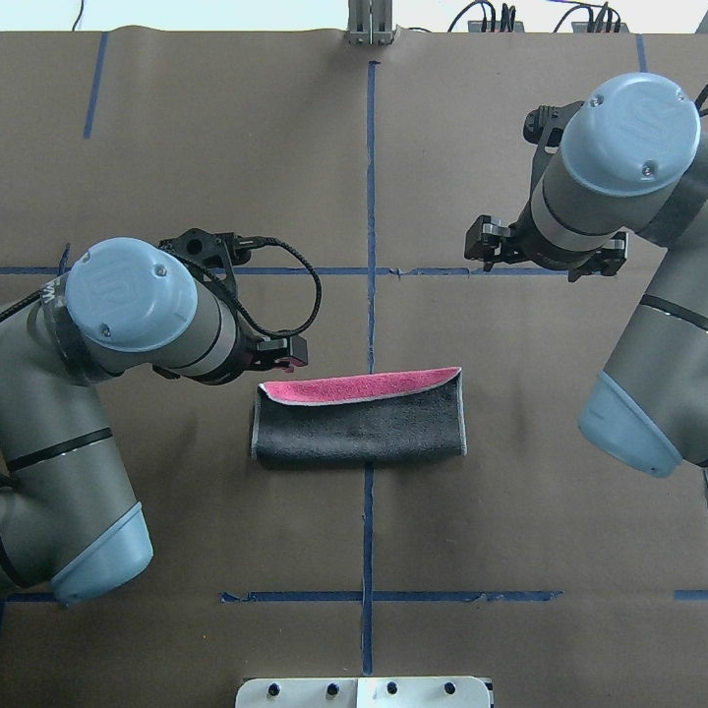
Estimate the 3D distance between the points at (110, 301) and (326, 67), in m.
0.69
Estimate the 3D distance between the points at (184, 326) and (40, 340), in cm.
9.7
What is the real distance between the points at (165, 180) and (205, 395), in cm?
31.8
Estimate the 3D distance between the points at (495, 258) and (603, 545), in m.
0.35
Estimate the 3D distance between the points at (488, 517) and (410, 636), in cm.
15.5
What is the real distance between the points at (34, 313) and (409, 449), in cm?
44.1
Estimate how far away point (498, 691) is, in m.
0.72
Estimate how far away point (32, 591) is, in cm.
75.6
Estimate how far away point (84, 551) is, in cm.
48.1
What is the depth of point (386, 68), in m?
1.02
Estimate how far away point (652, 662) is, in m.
0.74
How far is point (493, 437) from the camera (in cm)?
82.1
